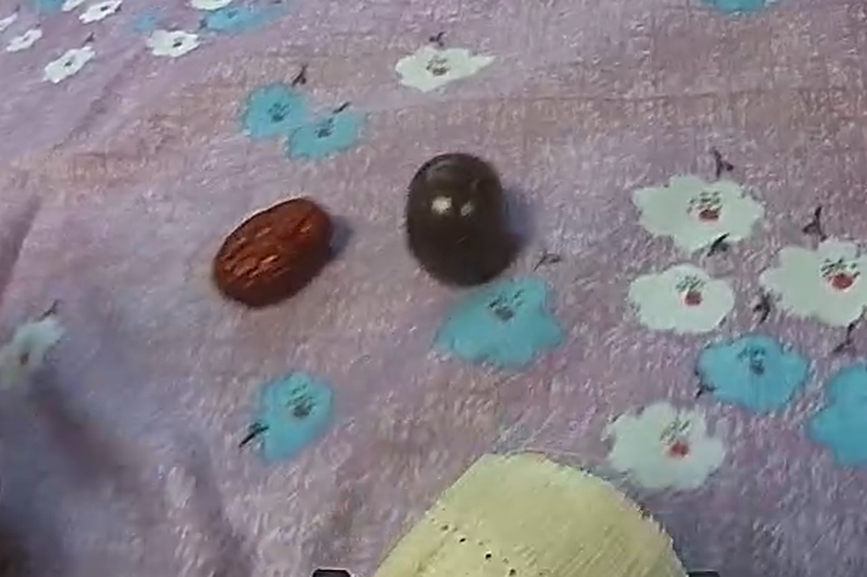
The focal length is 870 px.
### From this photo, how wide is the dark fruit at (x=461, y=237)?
21mm.

